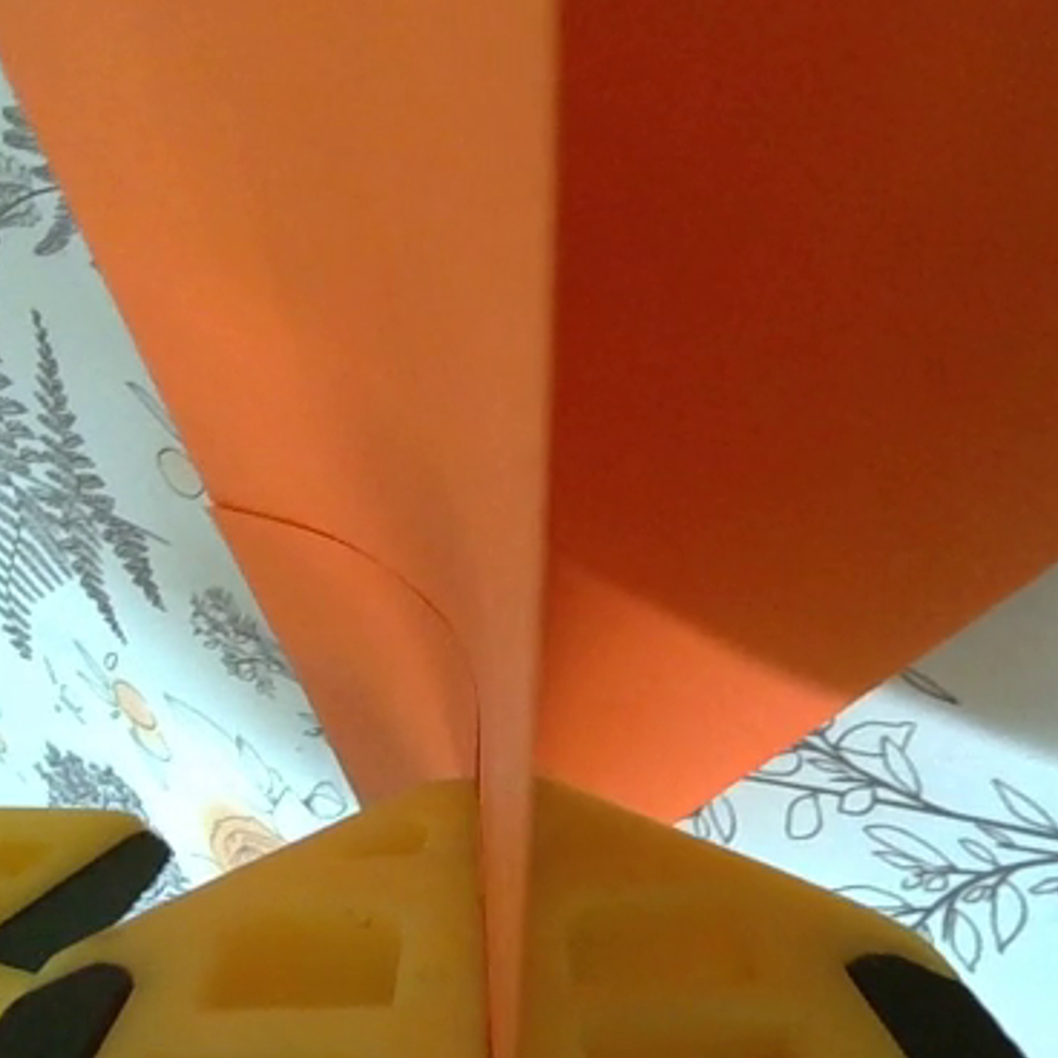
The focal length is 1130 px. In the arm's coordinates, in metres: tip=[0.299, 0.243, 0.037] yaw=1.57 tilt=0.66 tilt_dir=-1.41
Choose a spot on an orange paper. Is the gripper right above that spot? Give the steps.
Orange paper: at (599, 136)
Where the gripper would land: (619, 678)
Offset right in the picture ≈ -0.005 m
Offset up in the picture ≈ 0.052 m
Picture right, in the arm's axes = (cos(yaw), sin(yaw)) = (cos(1.57), sin(1.57)) = (0.001, 1.000)
Picture up, in the arm's axes = (-sin(yaw), cos(yaw)) = (-1.000, 0.001)
Move = offset right × picture right + offset up × picture up = -0.005 × (0.001, 1.000) + 0.052 × (-1.000, 0.001) = (-0.052, -0.005) m
Target = tip + move = (0.299, 0.243) + (-0.052, -0.005) = (0.247, 0.238) m
Distance to move = √((-0.052)² + (-0.005)²) = 0.052 m
Lined up (within 0.02 m)? 0.052 ≥ 0.02, so no
